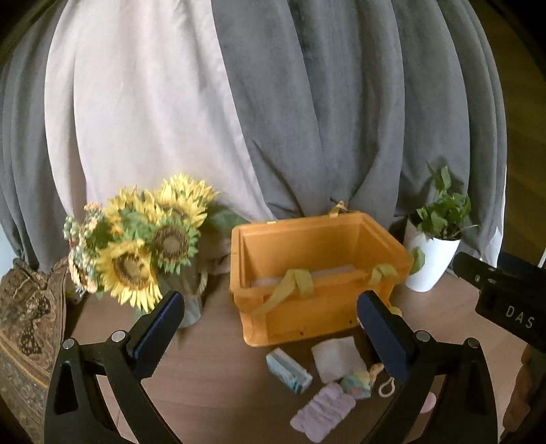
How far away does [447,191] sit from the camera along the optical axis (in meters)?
0.327

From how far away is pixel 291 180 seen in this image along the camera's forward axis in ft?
1.355

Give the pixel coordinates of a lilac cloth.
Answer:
(322,412)

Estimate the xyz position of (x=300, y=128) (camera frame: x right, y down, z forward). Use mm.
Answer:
(52, -183, 337)

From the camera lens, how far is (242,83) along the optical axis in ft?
1.089

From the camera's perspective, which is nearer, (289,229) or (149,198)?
(149,198)

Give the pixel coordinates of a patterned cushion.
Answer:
[24,328]

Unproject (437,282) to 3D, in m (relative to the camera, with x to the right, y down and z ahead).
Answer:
(0.435, 0.131, 0.406)

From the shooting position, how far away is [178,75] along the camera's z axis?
0.262m

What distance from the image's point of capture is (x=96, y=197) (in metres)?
0.335

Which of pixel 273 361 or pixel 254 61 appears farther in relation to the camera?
pixel 254 61

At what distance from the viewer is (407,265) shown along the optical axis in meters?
0.279

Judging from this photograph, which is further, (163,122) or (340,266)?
(340,266)

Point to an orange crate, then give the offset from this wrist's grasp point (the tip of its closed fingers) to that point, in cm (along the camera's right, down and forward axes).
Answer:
[317,307], offset (7.2, 8.1, 17.3)

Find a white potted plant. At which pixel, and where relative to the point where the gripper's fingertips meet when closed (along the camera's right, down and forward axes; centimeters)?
(431, 256), offset (32.8, 1.5, 20.2)

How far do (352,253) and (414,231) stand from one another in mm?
163

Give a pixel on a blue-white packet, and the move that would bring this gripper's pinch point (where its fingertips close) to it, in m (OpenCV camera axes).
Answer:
(288, 370), offset (0.025, 0.155, 0.113)

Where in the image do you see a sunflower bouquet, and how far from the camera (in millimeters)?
[143,246], 203 millimeters

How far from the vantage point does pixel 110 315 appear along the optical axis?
1.216 feet

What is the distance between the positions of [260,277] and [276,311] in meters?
0.179

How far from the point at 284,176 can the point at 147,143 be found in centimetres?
28.7

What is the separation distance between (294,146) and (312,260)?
0.252 m

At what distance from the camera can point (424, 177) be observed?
40.2cm
